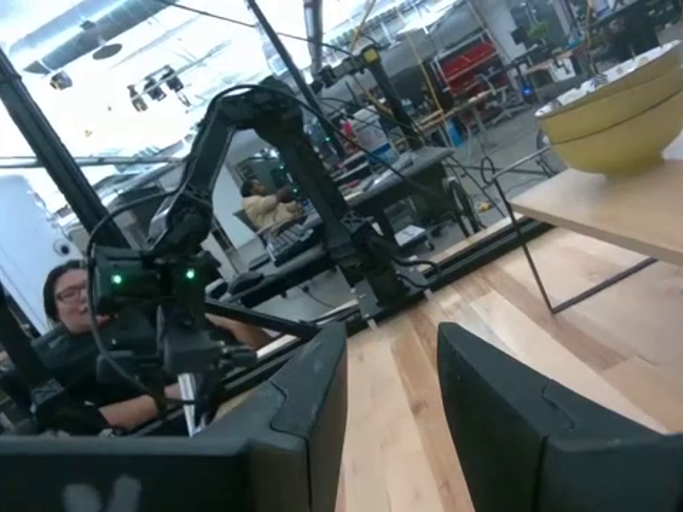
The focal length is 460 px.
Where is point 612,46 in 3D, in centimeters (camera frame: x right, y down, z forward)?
(226.0, -174.9, 379.4)

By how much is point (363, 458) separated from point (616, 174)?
37.0 centimetres

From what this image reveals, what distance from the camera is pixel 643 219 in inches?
11.97

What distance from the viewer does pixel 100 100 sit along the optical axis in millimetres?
4138

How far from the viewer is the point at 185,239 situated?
56.3 centimetres

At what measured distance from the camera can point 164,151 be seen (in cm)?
442.4

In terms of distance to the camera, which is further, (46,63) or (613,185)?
(46,63)

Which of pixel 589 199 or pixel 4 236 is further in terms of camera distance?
pixel 4 236

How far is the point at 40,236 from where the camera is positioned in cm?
372.8

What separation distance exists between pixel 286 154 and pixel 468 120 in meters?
4.033

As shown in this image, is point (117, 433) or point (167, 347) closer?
point (167, 347)

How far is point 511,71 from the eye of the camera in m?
4.241

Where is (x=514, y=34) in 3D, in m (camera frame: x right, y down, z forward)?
(1.572, -2.009, 4.158)

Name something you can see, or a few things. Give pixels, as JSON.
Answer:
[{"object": "person", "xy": [69, 305]}]

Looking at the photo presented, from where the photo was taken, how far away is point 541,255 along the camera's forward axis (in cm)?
71.3

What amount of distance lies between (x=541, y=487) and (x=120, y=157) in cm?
479.2

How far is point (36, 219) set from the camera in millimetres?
3734

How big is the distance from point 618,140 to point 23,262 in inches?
166.16
